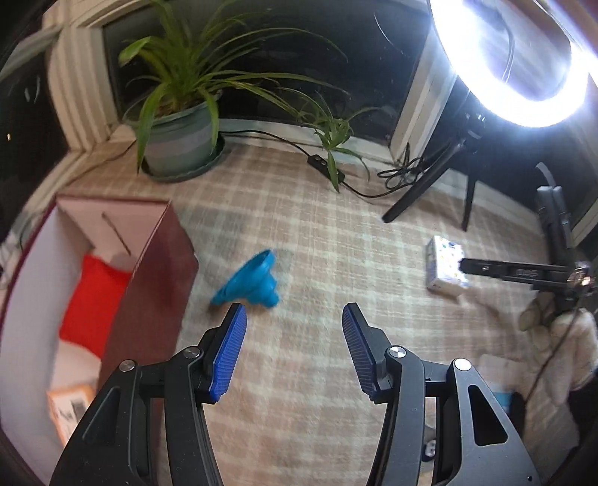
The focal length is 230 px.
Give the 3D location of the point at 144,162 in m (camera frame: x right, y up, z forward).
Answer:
(-0.256, 0.147, 0.311)

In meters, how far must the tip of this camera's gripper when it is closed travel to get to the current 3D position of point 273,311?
0.099

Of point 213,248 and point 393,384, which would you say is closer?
point 393,384

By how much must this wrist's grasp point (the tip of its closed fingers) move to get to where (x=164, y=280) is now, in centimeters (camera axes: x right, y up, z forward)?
(-10.4, 0.9, 3.2)

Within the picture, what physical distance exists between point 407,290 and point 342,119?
252 millimetres

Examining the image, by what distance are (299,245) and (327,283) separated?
5.7cm

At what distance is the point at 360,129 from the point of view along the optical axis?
382 mm

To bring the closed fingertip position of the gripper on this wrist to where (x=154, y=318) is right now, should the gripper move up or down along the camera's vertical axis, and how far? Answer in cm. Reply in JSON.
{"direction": "down", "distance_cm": 2.0}

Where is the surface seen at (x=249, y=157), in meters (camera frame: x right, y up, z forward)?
(-0.076, 0.153, 0.362)

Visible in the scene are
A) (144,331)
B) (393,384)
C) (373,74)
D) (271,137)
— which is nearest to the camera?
(393,384)

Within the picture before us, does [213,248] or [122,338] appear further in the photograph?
[213,248]

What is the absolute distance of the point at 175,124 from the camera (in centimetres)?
23.2

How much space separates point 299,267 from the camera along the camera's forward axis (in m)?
0.254

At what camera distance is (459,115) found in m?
0.208

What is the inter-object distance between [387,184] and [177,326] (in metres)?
0.370

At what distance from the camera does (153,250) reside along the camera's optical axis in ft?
0.464

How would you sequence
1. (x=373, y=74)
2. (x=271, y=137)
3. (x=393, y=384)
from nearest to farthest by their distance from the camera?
(x=393, y=384) < (x=373, y=74) < (x=271, y=137)

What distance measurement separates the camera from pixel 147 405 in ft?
0.180

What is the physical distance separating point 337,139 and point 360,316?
0.903 ft

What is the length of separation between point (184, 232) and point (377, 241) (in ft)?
0.753

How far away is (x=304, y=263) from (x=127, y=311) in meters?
0.187

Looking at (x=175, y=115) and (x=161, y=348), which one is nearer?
(x=161, y=348)

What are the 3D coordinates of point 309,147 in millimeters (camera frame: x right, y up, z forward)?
(27, 184, 390)

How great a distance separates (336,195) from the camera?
0.328 meters

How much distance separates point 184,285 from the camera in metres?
0.204

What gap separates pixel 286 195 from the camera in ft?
1.037

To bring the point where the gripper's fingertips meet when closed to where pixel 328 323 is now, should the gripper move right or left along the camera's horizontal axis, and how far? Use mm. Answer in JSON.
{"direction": "right", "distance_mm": 34}
